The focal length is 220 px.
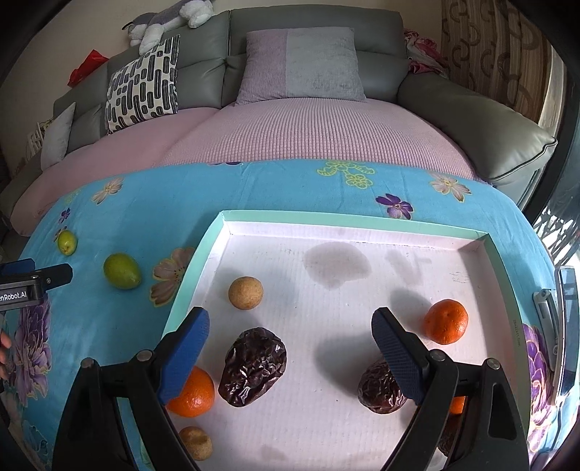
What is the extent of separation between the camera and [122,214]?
26.8 centimetres

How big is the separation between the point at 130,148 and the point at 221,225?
0.545 m

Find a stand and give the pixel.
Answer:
[548, 323]

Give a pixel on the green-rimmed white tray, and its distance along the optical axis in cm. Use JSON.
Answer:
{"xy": [348, 219], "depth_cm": 19.7}

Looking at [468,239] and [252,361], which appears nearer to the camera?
[252,361]

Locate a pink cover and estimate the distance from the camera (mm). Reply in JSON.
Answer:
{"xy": [308, 138], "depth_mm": 377}

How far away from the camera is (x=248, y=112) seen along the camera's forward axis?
0.498 metres

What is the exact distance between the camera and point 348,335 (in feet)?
0.507

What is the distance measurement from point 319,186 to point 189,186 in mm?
186

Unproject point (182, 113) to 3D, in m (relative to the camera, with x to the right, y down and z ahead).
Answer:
(-0.403, -0.513, 0.657)

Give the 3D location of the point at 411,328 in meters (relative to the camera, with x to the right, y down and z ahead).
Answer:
(0.099, 0.064, 0.151)

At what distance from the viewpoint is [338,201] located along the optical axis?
252 millimetres

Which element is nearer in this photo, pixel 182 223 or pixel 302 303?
pixel 302 303

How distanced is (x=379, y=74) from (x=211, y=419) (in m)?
1.024

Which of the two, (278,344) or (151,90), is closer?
(278,344)

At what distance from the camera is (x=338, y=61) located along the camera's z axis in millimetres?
498

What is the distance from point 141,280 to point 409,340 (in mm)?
240

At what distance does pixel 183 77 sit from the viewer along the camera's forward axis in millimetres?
652

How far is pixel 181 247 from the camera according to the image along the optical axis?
0.734 ft

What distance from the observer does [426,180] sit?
28.2cm
